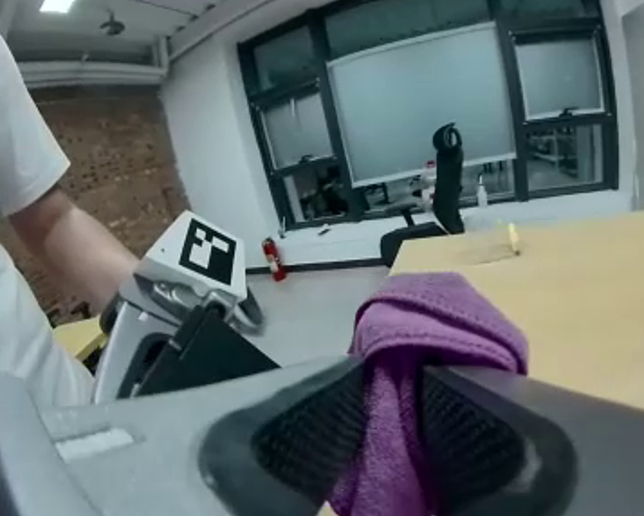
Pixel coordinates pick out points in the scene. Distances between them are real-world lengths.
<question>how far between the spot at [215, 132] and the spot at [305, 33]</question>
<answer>~1.33 m</answer>
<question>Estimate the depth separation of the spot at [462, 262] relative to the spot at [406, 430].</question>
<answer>The spot at [462, 262] sits 0.57 m further back.</answer>
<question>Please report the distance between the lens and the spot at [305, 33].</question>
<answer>Approximately 2.21 m.</answer>
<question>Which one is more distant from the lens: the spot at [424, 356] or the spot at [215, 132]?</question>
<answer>The farther one is the spot at [215, 132].</answer>
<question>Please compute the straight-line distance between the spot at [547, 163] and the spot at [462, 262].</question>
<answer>It comes to 2.09 m.</answer>
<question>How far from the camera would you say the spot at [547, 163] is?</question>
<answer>Roughly 1.78 m from the viewpoint.</answer>
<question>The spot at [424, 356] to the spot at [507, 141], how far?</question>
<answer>The distance is about 2.52 m.</answer>
